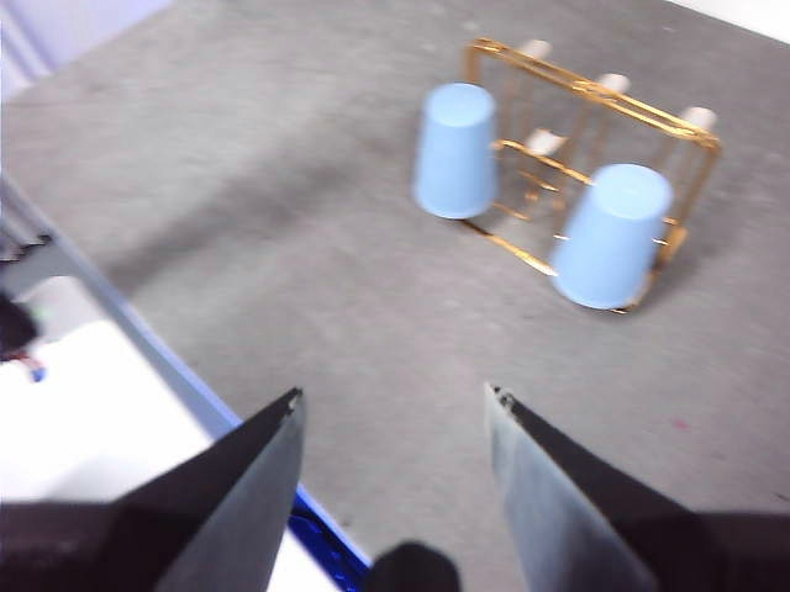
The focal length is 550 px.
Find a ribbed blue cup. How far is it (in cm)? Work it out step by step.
Pixel: (457, 184)
Edges: (456, 83), (456, 218)
Size in the image = 218 - 83 = 135 px
True size: about 12.7 cm
Depth = focal length * true size / size in the image = 550 * 12.7 / 135 = 51.7 cm
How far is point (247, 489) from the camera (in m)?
0.09
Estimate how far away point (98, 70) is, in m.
0.80
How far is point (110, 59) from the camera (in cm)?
80.9
